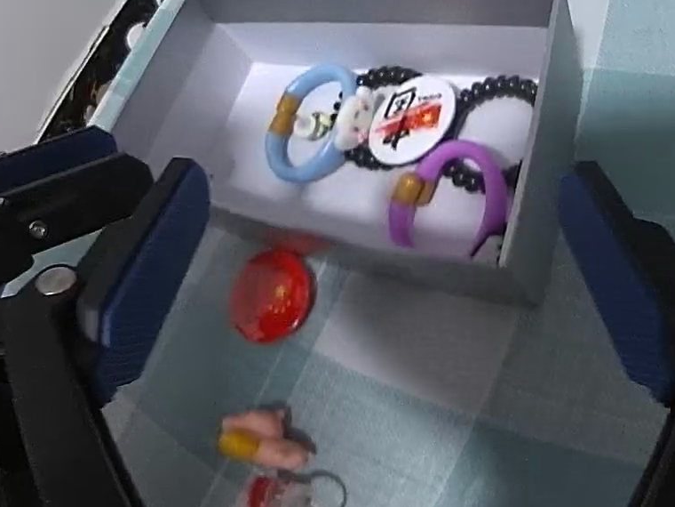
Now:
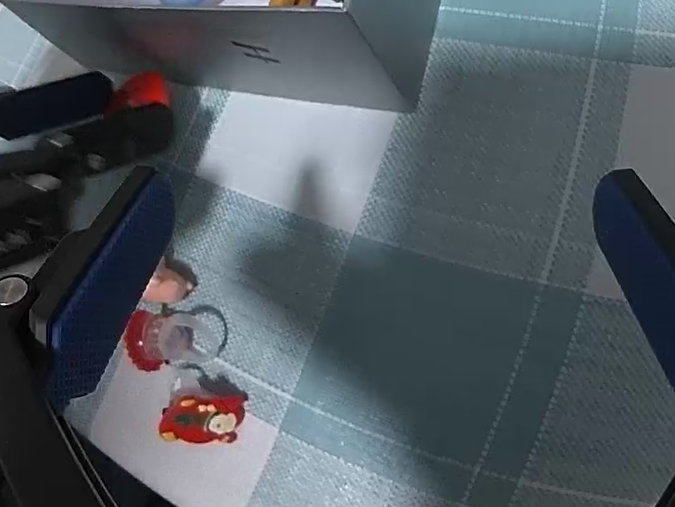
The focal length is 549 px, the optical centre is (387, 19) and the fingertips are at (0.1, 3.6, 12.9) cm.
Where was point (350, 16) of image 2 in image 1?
[507, 270]
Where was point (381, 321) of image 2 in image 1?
[498, 493]
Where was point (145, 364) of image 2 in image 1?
out of view
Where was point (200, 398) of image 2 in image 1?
out of view
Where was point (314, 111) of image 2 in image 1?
[436, 298]
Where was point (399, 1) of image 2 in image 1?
[538, 223]
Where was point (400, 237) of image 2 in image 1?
[519, 423]
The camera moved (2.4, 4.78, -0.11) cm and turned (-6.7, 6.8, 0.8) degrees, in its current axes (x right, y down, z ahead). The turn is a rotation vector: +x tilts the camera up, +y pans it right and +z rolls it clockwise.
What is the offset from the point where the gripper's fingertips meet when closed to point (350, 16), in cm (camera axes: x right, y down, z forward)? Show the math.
Same point in image 1: (507, 270)
Lens distortion: too large to triangulate
Depth by eye ≈ 13.5 cm
Right of the camera = (x - centre x) · depth / focal length = (350 - 387) · 13.5 / 549 = -0.9 cm
Down from the camera = (y - centre y) · depth / focal length = (16 - 19) · 13.5 / 549 = -0.1 cm
From the fingertips = (right, down, depth) - fingertips = (-0.9, -0.1, 13.5) - (0.1, 3.6, 12.9) = (-1.0, -3.7, 0.6) cm
Between the fingers? no
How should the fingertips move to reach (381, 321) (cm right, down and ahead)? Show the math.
Same point in image 1: (498, 493)
Lens distortion: too large to triangulate
Depth by eye ≈ 14.8 cm
Right of the camera ≈ -0.2 cm
Down from the camera ≈ 9.1 cm
From the fingertips = (right, down, depth) - fingertips = (-0.2, 9.1, 14.8) - (0.1, 3.6, 12.9) = (-0.3, 5.5, 1.9) cm
Between the fingers? no
